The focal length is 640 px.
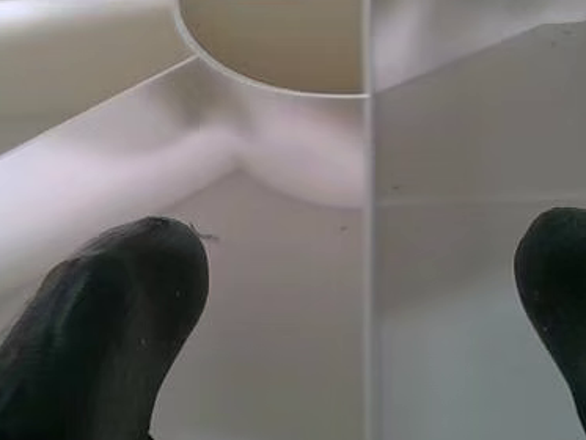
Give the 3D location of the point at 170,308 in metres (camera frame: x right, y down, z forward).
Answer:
(-0.017, 0.013, 0.091)

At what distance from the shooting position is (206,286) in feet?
0.35

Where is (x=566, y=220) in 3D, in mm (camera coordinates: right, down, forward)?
(39, 0, 90)

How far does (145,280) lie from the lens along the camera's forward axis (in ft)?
0.27

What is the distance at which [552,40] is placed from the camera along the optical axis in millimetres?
176

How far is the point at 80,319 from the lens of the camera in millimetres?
67

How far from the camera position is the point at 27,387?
2.39 inches

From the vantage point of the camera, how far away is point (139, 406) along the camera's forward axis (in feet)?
0.26

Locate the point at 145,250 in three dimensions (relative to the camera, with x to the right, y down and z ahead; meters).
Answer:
(-0.019, 0.004, 0.083)

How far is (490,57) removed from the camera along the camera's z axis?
0.576ft

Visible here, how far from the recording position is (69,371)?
6.3 cm

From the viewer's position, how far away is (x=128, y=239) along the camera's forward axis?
8.4 centimetres
